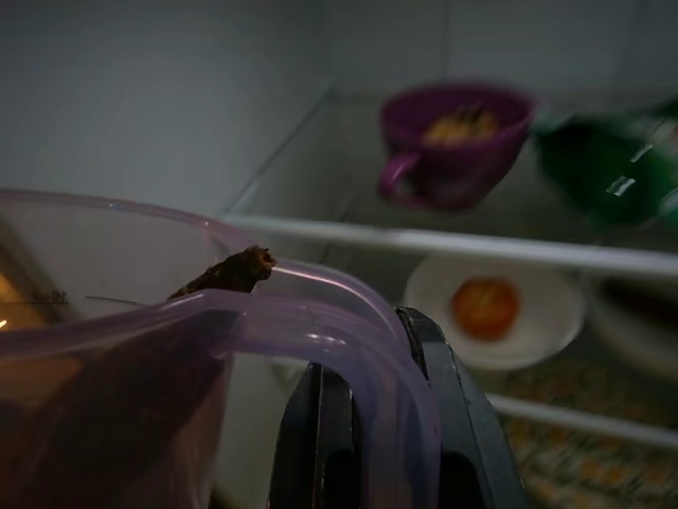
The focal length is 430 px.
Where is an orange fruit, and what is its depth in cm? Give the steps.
Location: (487, 306)
Endpoints: (454, 293), (514, 319)
Size in the image = sqrt((514 - 454)^2 + (319 - 293)^2) = 65 px
Physical size: about 5.8 cm
Depth = focal length * physical size / size in the image = 430 * 5.8 / 65 = 38.4 cm
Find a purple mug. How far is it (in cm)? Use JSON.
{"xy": [456, 143], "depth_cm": 25.4}
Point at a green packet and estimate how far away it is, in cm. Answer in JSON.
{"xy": [614, 159], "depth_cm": 25.5}
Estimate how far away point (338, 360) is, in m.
0.073
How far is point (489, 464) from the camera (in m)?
0.062
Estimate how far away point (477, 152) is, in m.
0.256
